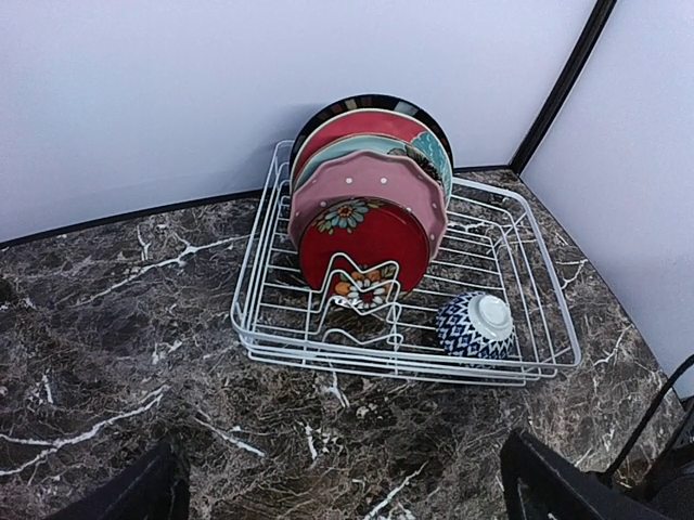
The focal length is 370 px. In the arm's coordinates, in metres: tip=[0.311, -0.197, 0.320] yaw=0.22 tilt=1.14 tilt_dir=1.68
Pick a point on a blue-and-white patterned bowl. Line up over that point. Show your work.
Blue-and-white patterned bowl: pixel (475, 322)
Going straight down, the gripper lands at: (278, 506)
Gap right in the picture ≈ 0.217 m
Gap up in the picture ≈ 0.202 m
Picture right, in the arm's axes = (cos(yaw), sin(yaw)) = (cos(0.22), sin(0.22)) = (0.976, 0.218)
Picture up, in the arm's axes = (-sin(yaw), cos(yaw)) = (-0.218, 0.976)
Move = gap right · picture right + gap up · picture up = 0.217 · (0.976, 0.218) + 0.202 · (-0.218, 0.976) = (0.168, 0.244) m
Target = tip + move = (0.311, -0.197) + (0.168, 0.244) = (0.479, 0.047) m
Length of the move = √(0.168² + 0.244²) = 0.296 m
Lined up to begin with (within 0.02 m)? 0.296 ≥ 0.02, so no
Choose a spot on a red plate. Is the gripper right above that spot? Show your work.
Red plate: pixel (374, 232)
Going straight down, the gripper lands at: (278, 506)
Gap right in the picture ≈ 0.083 m
Gap up in the picture ≈ 0.289 m
Picture right, in the arm's axes = (cos(yaw), sin(yaw)) = (cos(0.22), sin(0.22)) = (0.976, 0.218)
Picture up, in the arm's axes = (-sin(yaw), cos(yaw)) = (-0.218, 0.976)
Move = gap right · picture right + gap up · picture up = 0.083 · (0.976, 0.218) + 0.289 · (-0.218, 0.976) = (0.018, 0.300) m
Target = tip + move = (0.311, -0.197) + (0.018, 0.300) = (0.329, 0.103) m
Length of the move = √(0.018² + 0.300²) = 0.301 m
Lined up (within 0.02 m)? 0.301 ≥ 0.02, so no
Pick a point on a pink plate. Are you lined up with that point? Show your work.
Pink plate: pixel (362, 173)
Going straight down, the gripper lands at: (278, 506)
Gap right in the picture ≈ 0.059 m
Gap up in the picture ≈ 0.337 m
Picture right, in the arm's axes = (cos(yaw), sin(yaw)) = (cos(0.22), sin(0.22)) = (0.976, 0.218)
Picture up, in the arm's axes = (-sin(yaw), cos(yaw)) = (-0.218, 0.976)
Move = gap right · picture right + gap up · picture up = 0.059 · (0.976, 0.218) + 0.337 · (-0.218, 0.976) = (-0.016, 0.342) m
Target = tip + move = (0.311, -0.197) + (-0.016, 0.342) = (0.295, 0.145) m
Length of the move = √((-0.016)² + 0.342²) = 0.342 m
Lined up (within 0.02 m)? 0.342 ≥ 0.02, so no
